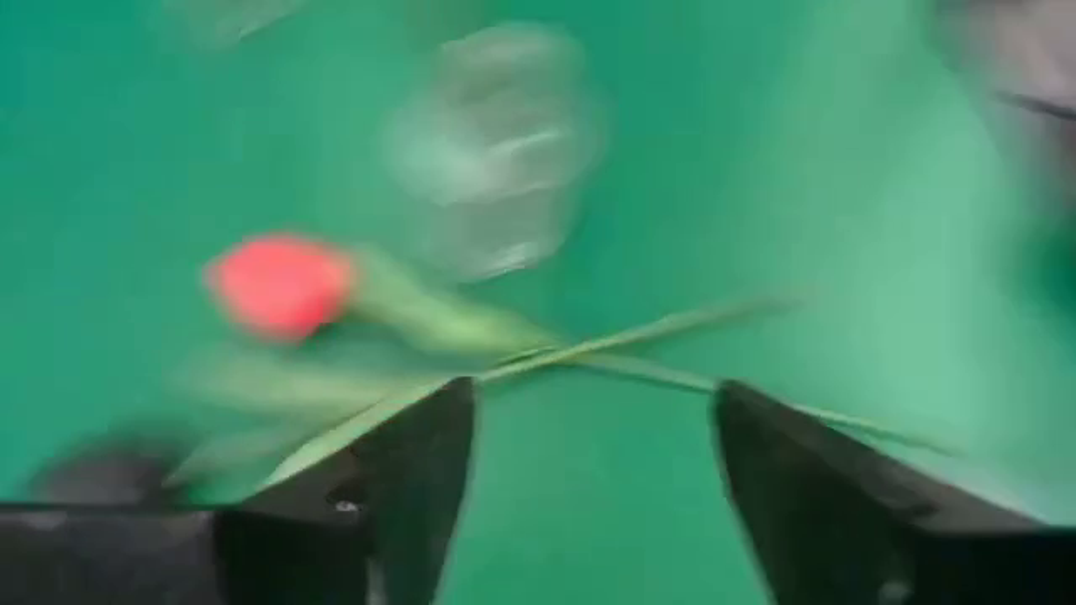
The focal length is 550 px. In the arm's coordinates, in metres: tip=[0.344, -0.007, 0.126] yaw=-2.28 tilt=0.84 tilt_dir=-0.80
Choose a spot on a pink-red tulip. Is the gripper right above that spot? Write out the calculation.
Pink-red tulip: at (276, 281)
Spot straight below the gripper: (534, 503)
Error right in the image ≈ -0.113 m
Error up in the image ≈ 0.081 m
Image right, in the arm's axes = (cos(yaw), sin(yaw)) = (cos(-2.28), sin(-2.28)) = (-0.651, -0.759)
Image up, in the arm's axes = (-sin(yaw), cos(yaw)) = (0.759, -0.651)
Move = error right × image right + error up × image up = -0.113 × (-0.651, -0.759) + 0.081 × (0.759, -0.651) = (0.135, 0.033) m
Goal = tip + move = (0.344, -0.007) + (0.135, 0.033) = (0.479, 0.026) m
Distance to move = √(0.135² + 0.033²) = 0.139 m
Lined up (within 0.02 m)? 0.139 ≥ 0.02, so no
